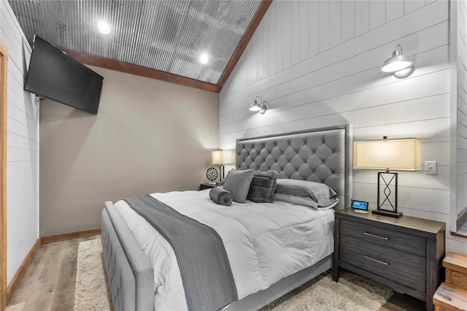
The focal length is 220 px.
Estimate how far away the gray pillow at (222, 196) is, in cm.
235.5
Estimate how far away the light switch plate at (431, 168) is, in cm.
193.4
